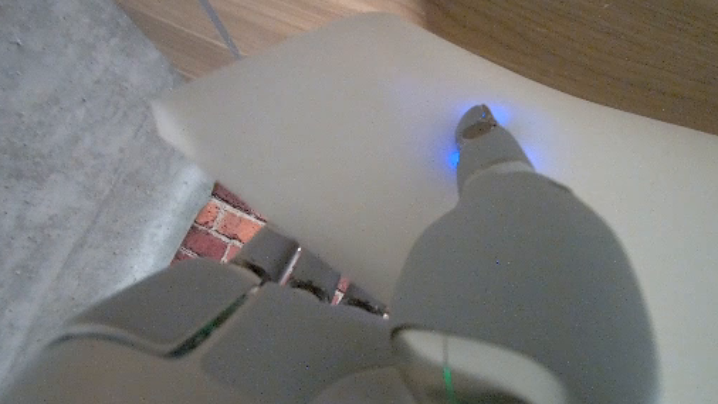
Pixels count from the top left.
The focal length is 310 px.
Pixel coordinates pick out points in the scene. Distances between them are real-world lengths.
Prompt: Between pixel (x=39, y=333) and pixel (x=94, y=51), how far is it? Answer in a sentence.
Response: I get 50.3 centimetres.

Prompt: What is the depth value of pixel (x=149, y=220)? Answer in a sentence.
Response: It's roughly 80.7 centimetres from the lens.

Prompt: Tell me how far into the scene pixel (x=504, y=7) sits, measured from the camera. Tell me briefly.
Response: Roughly 25.6 centimetres.

Prompt: distance from camera to pixel (x=210, y=68)? Tell me briefly.
Response: Roughly 64.2 centimetres from the viewpoint.

Prompt: Quick one: pixel (x=39, y=333) or pixel (x=657, y=99), which is farther out from the camera? Answer in a sentence.
Response: The farther one is pixel (x=39, y=333).

